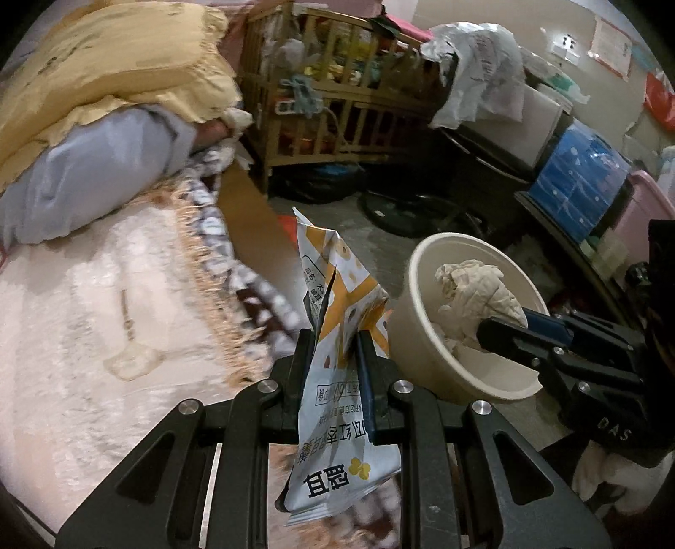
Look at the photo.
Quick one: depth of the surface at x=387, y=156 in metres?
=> Roughly 1.135 m.
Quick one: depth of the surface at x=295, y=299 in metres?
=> Roughly 0.245 m.
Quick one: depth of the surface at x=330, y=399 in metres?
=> Roughly 0.091 m.
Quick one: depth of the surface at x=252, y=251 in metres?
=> Roughly 0.274 m.
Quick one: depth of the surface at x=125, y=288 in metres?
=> Roughly 0.205 m.
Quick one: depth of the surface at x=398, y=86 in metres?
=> Roughly 0.846 m.
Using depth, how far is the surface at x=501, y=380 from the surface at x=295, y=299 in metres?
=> Around 0.358 m, point to point.
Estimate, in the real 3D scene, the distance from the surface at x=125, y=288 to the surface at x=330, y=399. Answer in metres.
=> Roughly 0.245 m in a straight line.
